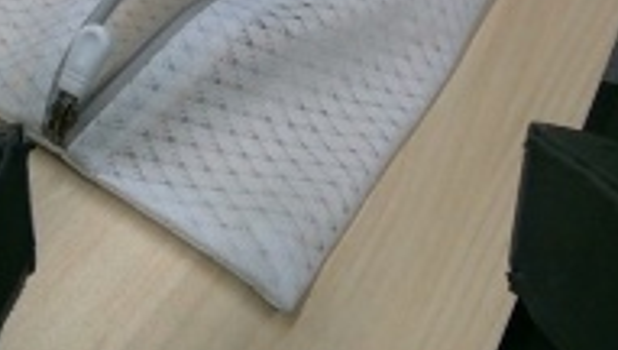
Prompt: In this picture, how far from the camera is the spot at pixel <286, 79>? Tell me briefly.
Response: 218 mm.

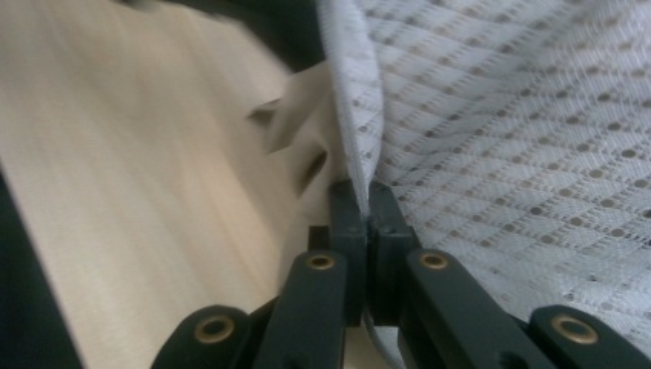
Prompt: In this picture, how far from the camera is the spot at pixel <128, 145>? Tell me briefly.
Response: 163 mm.

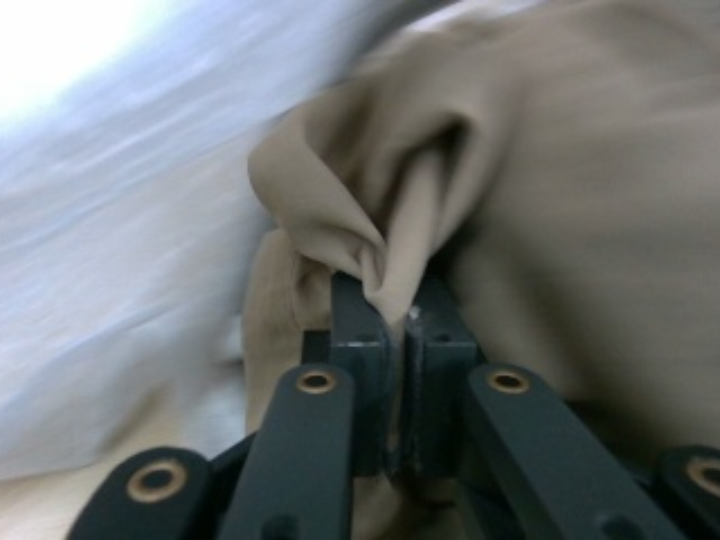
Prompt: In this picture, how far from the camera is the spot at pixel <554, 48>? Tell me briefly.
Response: 109 mm.

